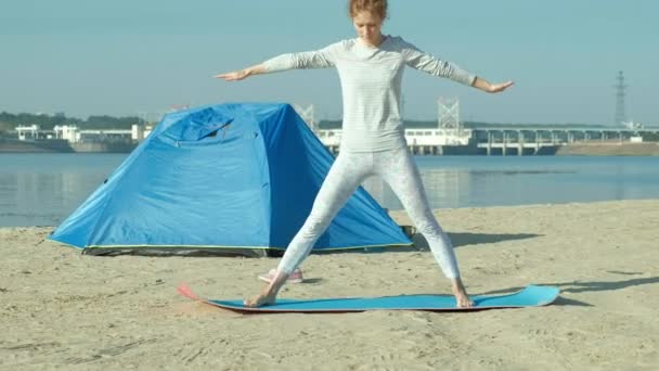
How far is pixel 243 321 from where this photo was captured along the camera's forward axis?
17.0ft

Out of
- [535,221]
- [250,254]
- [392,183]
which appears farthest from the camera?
[535,221]

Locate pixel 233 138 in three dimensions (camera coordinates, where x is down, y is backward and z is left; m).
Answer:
(-0.42, -9.14, 0.86)

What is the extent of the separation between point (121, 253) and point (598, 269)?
4.01 metres

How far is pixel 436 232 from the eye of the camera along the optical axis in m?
5.50

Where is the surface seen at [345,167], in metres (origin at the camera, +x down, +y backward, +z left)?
(-0.09, -5.31, -0.08)

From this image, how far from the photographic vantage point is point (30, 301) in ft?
20.8

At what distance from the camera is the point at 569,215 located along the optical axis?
14.4 metres

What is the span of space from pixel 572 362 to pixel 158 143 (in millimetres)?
5704

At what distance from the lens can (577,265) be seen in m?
8.05

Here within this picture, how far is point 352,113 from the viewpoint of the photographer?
530cm

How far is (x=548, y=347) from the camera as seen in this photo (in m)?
4.58

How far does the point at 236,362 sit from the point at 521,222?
363 inches

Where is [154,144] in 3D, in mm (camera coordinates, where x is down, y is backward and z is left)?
(-370, -9289, 1595)

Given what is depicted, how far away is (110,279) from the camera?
7.36 m

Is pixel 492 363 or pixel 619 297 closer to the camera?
pixel 492 363

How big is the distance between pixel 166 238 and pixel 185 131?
1.09 metres

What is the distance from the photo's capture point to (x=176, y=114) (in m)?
9.59

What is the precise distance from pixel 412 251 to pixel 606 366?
4.88 m

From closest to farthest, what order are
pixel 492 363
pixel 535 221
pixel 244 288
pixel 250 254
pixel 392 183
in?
1. pixel 492 363
2. pixel 392 183
3. pixel 244 288
4. pixel 250 254
5. pixel 535 221

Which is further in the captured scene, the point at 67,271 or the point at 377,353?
the point at 67,271

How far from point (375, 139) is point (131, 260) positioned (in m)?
3.79

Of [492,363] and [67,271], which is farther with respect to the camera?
[67,271]
